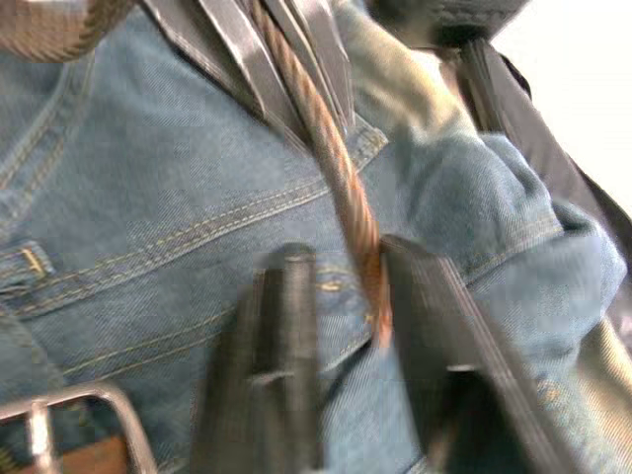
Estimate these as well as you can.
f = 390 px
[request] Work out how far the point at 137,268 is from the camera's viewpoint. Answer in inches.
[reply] About 5 in.
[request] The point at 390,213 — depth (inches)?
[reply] About 8 in.
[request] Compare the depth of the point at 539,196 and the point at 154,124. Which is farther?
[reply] The point at 539,196.
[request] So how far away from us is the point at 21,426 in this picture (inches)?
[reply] About 4 in.
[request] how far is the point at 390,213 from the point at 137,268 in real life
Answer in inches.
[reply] About 5 in.
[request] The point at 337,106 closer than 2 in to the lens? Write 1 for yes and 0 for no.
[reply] 0
